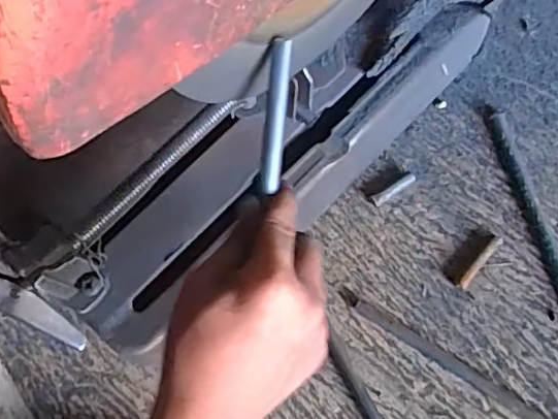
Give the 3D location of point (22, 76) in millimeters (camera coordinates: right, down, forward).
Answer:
(-81, -42, 195)

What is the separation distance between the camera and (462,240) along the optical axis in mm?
541

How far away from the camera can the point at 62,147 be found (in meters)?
0.230

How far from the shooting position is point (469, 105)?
1.888ft

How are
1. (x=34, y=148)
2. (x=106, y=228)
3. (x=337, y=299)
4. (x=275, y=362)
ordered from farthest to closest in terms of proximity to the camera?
(x=337, y=299)
(x=106, y=228)
(x=275, y=362)
(x=34, y=148)

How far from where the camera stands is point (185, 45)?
235mm

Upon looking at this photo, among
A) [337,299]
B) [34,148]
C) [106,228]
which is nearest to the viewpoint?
[34,148]

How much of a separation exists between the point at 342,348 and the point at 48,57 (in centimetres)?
38.7

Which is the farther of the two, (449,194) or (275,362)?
(449,194)

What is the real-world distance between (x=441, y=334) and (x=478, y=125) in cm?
20.0

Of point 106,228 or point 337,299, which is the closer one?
point 106,228

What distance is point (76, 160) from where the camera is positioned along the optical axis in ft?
1.647

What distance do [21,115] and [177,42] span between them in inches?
2.43

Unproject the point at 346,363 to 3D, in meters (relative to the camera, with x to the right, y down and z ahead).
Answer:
(0.057, 0.131, 0.517)

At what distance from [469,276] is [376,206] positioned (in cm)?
10.1

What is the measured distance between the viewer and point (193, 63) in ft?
0.807

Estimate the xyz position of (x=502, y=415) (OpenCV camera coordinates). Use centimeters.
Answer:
(18.5, 17.0, 49.7)

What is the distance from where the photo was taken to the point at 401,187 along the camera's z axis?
1.797 feet

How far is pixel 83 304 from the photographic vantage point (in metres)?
0.465

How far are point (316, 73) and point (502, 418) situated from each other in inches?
12.84

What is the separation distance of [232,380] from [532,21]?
1.613 feet

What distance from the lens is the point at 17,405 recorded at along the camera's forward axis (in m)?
0.516

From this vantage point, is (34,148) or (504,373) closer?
(34,148)
